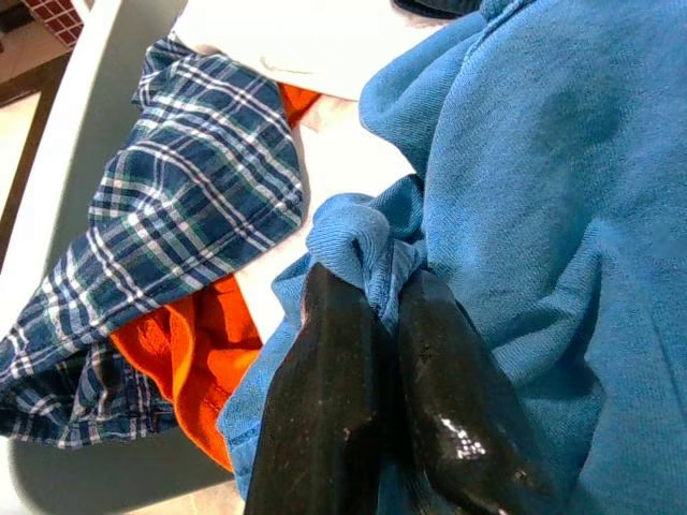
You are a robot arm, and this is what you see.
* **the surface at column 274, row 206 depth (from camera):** 163 millimeters
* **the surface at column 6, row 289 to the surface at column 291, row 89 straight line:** 146 millimeters
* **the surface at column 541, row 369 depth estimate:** 91 millimeters
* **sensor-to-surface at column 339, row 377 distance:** 62 millimeters
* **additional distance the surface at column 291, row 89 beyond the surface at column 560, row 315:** 88 millimeters
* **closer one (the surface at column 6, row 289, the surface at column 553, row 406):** The surface at column 553, row 406
